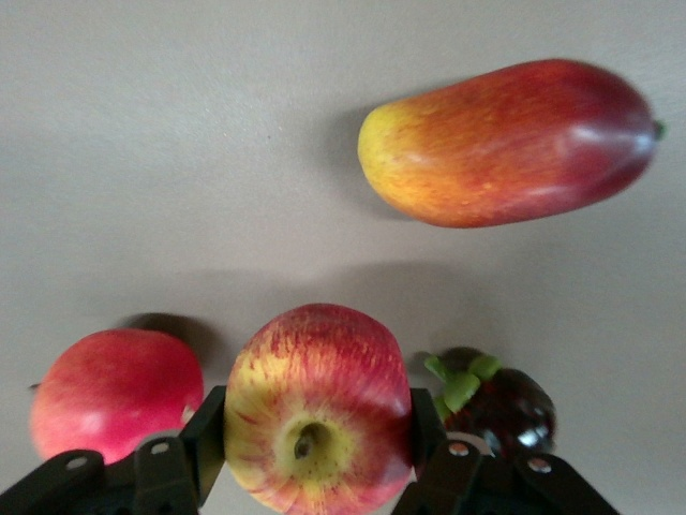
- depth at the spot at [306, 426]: 0.140 metres
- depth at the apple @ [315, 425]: 0.140 metres
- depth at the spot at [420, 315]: 0.238 metres
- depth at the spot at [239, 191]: 0.220 metres
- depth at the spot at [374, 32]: 0.196 metres
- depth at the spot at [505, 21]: 0.193 metres
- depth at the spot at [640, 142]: 0.161 metres
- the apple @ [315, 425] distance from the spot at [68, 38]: 0.215 metres
